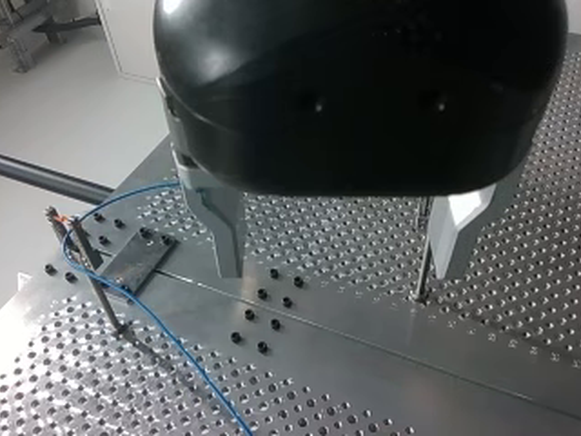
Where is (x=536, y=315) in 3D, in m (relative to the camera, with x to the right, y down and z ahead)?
(0.254, 0.100, 0.567)

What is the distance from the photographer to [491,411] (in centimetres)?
49.7

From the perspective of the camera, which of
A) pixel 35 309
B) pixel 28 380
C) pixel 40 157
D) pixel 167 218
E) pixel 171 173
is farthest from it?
pixel 40 157

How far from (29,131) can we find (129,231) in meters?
1.569

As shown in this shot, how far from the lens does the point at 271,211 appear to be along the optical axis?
2.267ft

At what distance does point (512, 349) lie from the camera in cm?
54.1

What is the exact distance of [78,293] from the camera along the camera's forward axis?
61.4 centimetres

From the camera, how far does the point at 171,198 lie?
71.5cm

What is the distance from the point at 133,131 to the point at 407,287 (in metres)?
1.599

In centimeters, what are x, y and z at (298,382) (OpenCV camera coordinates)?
(0.8, 15.8, 52.6)

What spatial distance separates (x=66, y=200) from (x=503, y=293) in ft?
4.984

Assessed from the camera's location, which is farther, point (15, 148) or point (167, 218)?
point (15, 148)

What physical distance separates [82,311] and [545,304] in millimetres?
491

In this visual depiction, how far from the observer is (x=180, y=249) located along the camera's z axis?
65.2 centimetres

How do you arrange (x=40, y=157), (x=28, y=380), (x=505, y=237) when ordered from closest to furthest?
(x=28, y=380), (x=505, y=237), (x=40, y=157)

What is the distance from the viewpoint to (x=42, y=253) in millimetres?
1613

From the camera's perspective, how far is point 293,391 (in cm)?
51.9

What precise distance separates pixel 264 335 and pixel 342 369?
0.088 metres

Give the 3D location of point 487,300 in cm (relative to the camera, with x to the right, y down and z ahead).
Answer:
(20.9, 8.8, 58.3)

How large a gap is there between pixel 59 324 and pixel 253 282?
209 mm

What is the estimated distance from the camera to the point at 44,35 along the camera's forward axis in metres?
2.425

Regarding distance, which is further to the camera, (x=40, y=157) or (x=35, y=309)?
(x=40, y=157)

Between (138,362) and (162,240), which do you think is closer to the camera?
(138,362)
